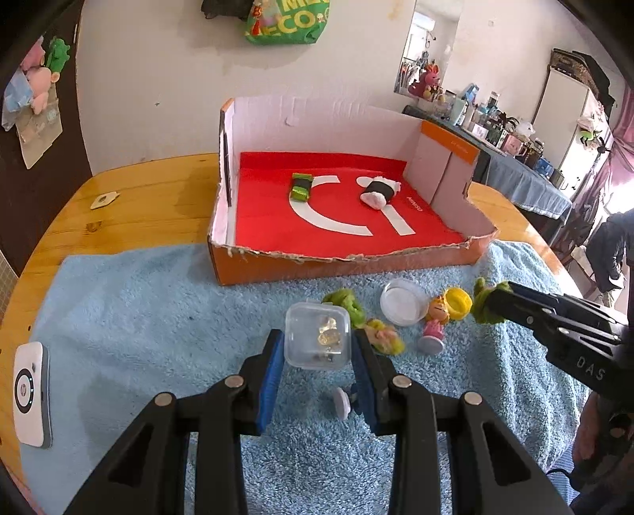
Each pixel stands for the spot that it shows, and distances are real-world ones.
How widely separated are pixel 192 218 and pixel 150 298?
0.369 feet

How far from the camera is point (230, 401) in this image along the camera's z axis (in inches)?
2.62

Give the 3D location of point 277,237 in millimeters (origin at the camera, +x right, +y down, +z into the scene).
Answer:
(-38, -35, 222)

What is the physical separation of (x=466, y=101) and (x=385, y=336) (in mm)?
1578

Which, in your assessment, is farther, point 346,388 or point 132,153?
point 132,153

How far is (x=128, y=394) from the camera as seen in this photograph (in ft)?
0.364

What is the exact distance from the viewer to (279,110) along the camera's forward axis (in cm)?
25.7

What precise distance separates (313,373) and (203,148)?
1301 mm

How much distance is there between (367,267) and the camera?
196 millimetres

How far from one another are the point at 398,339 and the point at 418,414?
104mm

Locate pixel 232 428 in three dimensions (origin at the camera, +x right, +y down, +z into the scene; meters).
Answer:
(-0.025, 0.044, 0.056)

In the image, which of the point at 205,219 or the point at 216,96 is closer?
the point at 205,219

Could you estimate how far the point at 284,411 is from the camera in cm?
12.9

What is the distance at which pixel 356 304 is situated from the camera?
0.160 meters

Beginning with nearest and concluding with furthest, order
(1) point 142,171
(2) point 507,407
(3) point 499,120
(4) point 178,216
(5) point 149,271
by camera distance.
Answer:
(2) point 507,407 → (5) point 149,271 → (4) point 178,216 → (1) point 142,171 → (3) point 499,120

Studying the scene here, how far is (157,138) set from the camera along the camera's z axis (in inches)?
36.08

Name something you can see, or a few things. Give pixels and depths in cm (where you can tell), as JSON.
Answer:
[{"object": "blue towel", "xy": [139, 316], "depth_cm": 15.1}, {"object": "yellow cap", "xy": [457, 303], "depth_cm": 19.3}, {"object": "green-black roll", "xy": [301, 187], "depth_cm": 27.1}, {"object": "orange cardboard box", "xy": [348, 265]}, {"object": "white-black roll", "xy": [380, 191], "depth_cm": 28.5}, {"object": "small clear plastic box", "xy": [317, 340]}]

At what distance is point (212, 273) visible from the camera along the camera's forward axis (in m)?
0.189
